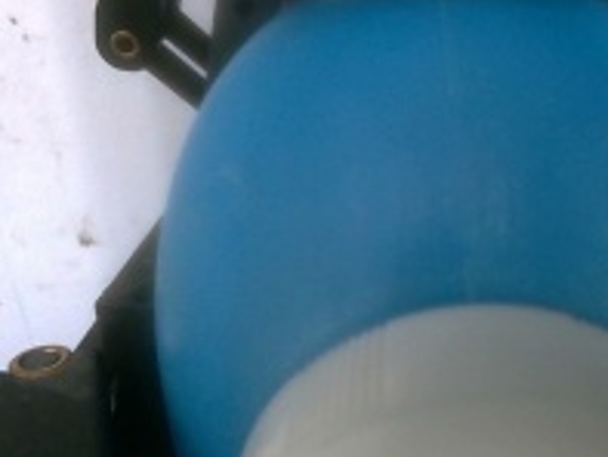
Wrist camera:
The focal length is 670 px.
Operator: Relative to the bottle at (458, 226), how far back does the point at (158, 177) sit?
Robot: 22.7 centimetres.
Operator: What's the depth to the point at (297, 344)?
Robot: 7.4 centimetres.
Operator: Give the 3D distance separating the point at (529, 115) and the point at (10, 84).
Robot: 26.9 centimetres.
